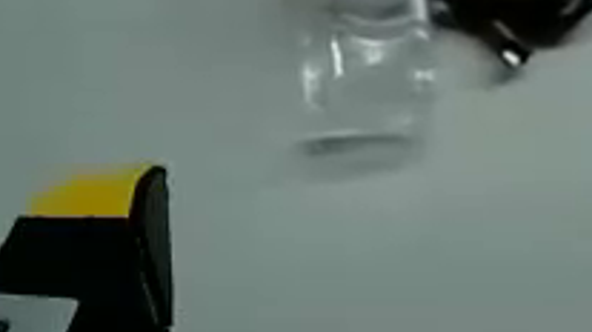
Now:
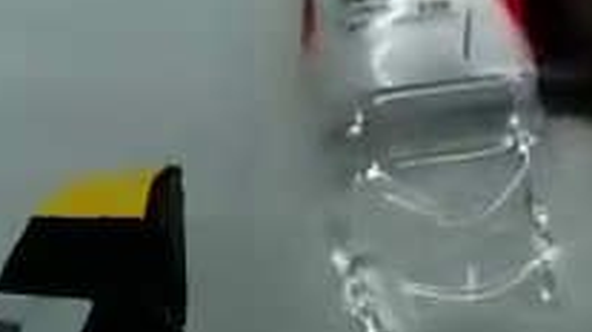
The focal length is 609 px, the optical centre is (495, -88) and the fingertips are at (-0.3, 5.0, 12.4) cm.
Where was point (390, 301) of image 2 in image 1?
[328, 109]
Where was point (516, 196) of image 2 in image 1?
[413, 55]
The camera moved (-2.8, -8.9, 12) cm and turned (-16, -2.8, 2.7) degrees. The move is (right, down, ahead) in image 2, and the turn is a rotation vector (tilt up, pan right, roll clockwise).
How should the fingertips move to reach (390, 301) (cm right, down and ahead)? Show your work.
Match in image 1: (328, 109)
Lens distortion: too large to triangulate
Depth ~ 14.2 cm
Right of the camera ~ -2.9 cm
Down from the camera ~ 10.8 cm
Offset = (right, down, depth) - fingertips = (-2.9, 10.8, 14.2) - (-0.3, 5.0, 12.4) = (-2.6, 5.8, 1.8) cm
Between the fingers? no
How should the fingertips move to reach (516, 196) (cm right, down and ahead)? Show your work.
Match in image 1: (413, 55)
Lens distortion: significant, but it mostly cancels in the depth
Without the rotation = (413, 55) rotated by (16, 2.8, -2.7) degrees = (448, -115)
Disparity in y = -115 - 196 = -311 px
Pixels from centre = -115 - (-88) = -27 px
Depth = (focal length * move down - pixels from centre * move ahead) / disparity = (609 * (-8.9) - (-27) * 12) / (-311) = (-5420.1 - (-324)) / (-311) = -5096.1 / (-311) = 16.4 cm
Right of the camera ~ 0.6 cm
Down from the camera ~ 8.3 cm
Offset = (right, down, depth) - fingertips = (0.6, 8.3, 16.4) - (-0.3, 5.0, 12.4) = (0.9, 3.3, 4.0) cm
Between the fingers? no
